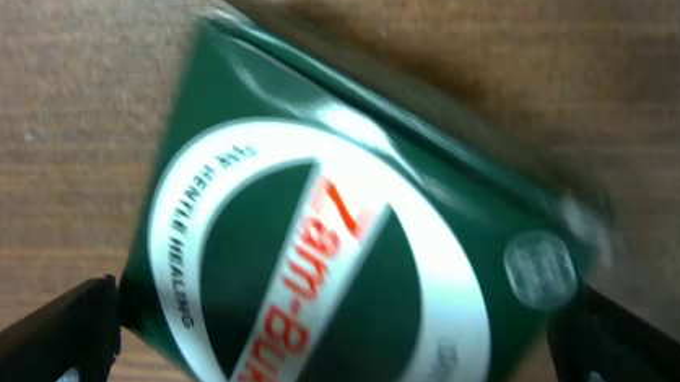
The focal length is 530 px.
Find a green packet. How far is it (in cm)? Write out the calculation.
Position in the image: (366, 244)
Opposite edges: (161, 154), (525, 352)
Size in pixels = √((525 − 161)² + (352 − 154)²) = 414 px
Actual size ≈ 6.5 cm
Distance from the camera = focal length × actual size ÷ size in pixels = 530 × 6.5 ÷ 414 = 8.3 cm
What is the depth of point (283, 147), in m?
0.080
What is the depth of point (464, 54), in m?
0.100
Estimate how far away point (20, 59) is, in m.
0.111
